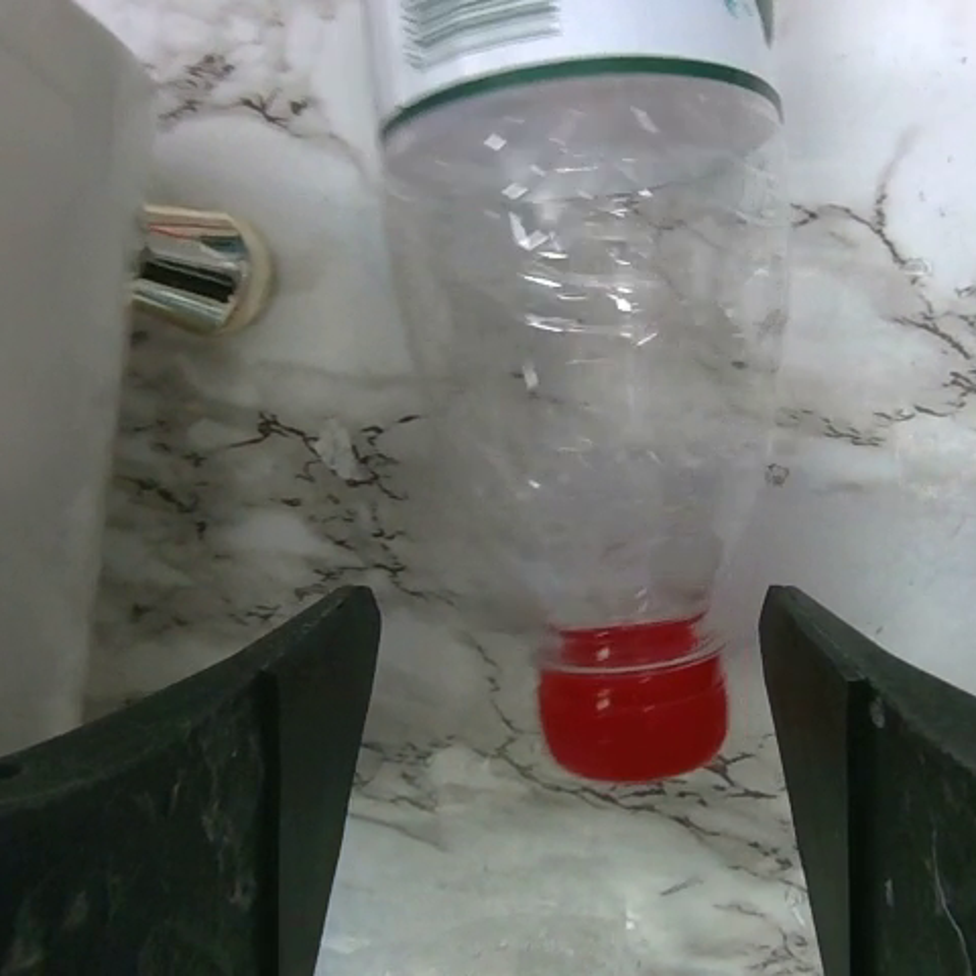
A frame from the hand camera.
What advance is still needed to bring the fingertips level with the bottle at (588,208)? Measure in inches. Use a full sentence.
To be level with the bottle at (588,208), the gripper must still advance 1.6 in.

how far is the bottle at (588,208) off the gripper centerline, left or right? Measure in inches. Use a full sentence.
The lateral offset of the bottle at (588,208) from the gripper fingertips is 0.2 in right.

